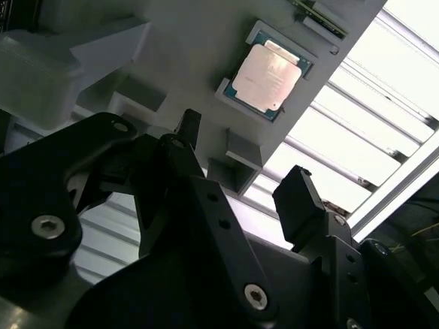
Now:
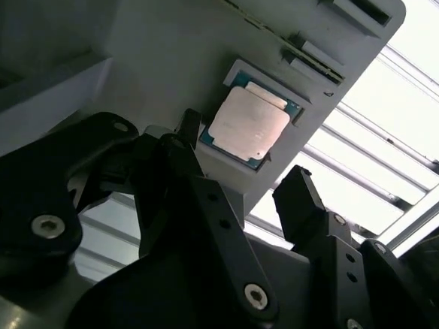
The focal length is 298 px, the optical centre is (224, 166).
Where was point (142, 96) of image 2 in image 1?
[175, 55]
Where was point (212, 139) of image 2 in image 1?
[235, 92]
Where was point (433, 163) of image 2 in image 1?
[426, 119]
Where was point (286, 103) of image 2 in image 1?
[298, 59]
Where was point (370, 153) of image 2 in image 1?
[371, 108]
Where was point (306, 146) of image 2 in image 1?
[313, 103]
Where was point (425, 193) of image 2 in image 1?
[419, 145]
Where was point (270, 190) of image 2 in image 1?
[283, 143]
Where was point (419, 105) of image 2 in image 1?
[412, 63]
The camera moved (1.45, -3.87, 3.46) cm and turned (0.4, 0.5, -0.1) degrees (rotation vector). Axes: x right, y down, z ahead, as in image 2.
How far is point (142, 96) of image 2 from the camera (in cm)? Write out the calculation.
Same point in image 1: (175, 55)
Lens distortion: small
Without the rotation = (175, 55) rotated by (-0.4, -0.5, 0.1) degrees = (173, 57)
Shift in y = 57 - 96 = -39 px
Pixels from centre = 57 - 166 = -109 px
Depth = (focal length * move down - pixels from centre * move ahead) / shift = (298 * (-3.87) - (-109) * 3.46) / (-39) = (-1153.26 - (-377.14)) / (-39) = -776.12 / (-39) = 19.9 cm
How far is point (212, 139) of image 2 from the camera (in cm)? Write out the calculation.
Same point in image 1: (235, 92)
Lens distortion: small
Without the rotation = (235, 92) rotated by (-0.4, -0.5, 0.1) degrees = (233, 94)
Shift in y = 94 - 139 = -45 px
Pixels from centre = 94 - 166 = -72 px
Depth = (focal length * move down - pixels from centre * move ahead) / shift = (298 * (-3.87) - (-72) * 3.46) / (-45) = (-1153.26 - (-249.12)) / (-45) = -904.14 / (-45) = 20.1 cm
